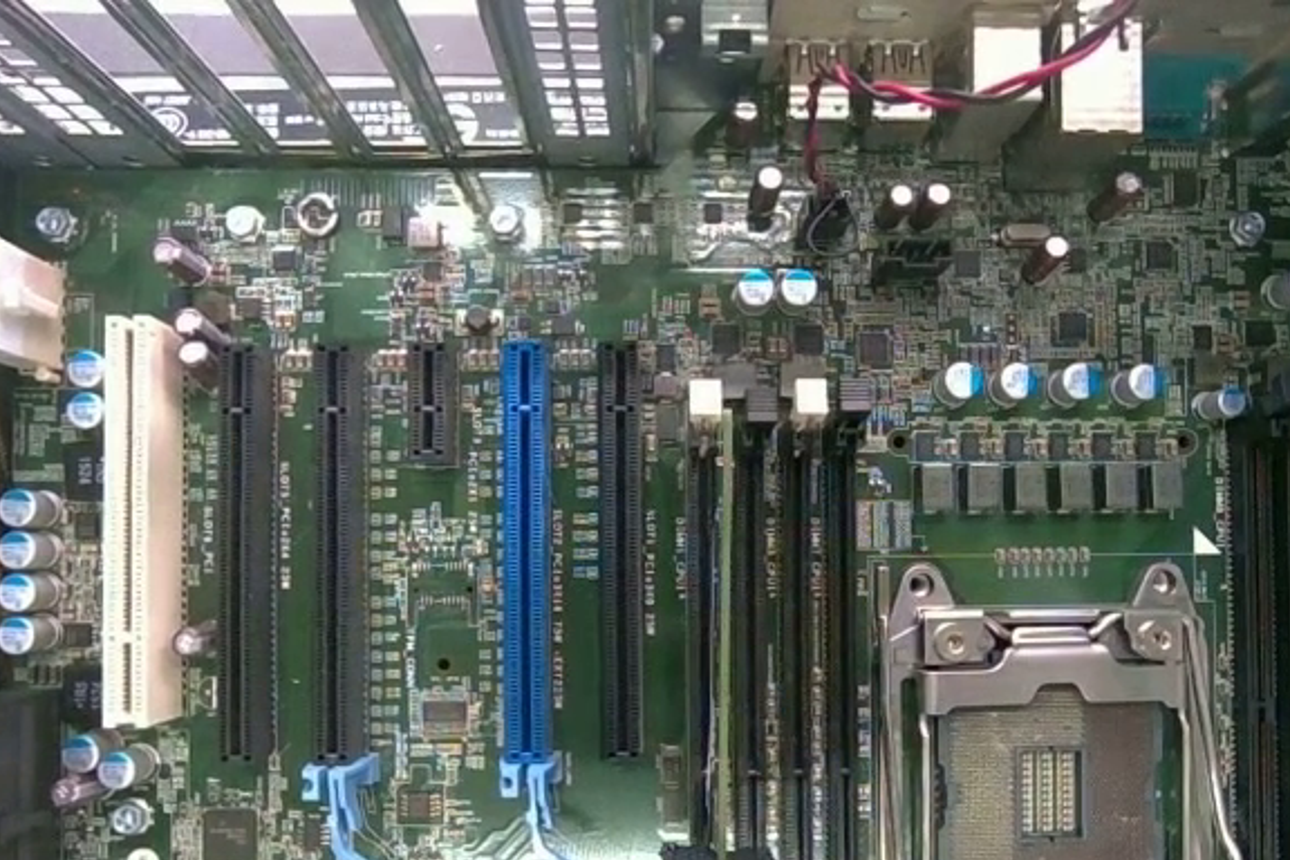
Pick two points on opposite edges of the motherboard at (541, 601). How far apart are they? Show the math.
Actual size ≈ 27.1 cm
Edge pixels: (12, 607), (1230, 595)
Size in pixels = √((1230 − 12)² + (607 − 595)²) = 1218 px
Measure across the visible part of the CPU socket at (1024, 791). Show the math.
Actual size ≈ 7.8 cm
Edge pixels: (878, 793), (1223, 790)
Size in pixels = √((1223 − 878)² + (793 − 790)²) = 345 px
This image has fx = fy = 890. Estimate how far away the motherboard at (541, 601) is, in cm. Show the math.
Distance from the camera = focal length × actual size / size in pixels = 890 × 27.1 / 1218 = 19.8 cm
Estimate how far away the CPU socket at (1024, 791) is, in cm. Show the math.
Distance from the camera = focal length × actual size / size in pixels = 890 × 7.8 / 345 = 20.1 cm
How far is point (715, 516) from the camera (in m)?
0.197
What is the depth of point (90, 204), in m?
0.197
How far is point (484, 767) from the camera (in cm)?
19.7
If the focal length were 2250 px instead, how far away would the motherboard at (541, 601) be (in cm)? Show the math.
Distance from the camera = focal length × actual size / size in pixels = 2250 × 27.1 / 1218 = 50.1 cm
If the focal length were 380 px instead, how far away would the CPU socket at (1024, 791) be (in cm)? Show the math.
Distance from the camera = focal length × actual size / size in pixels = 380 × 7.8 / 345 = 8.6 cm
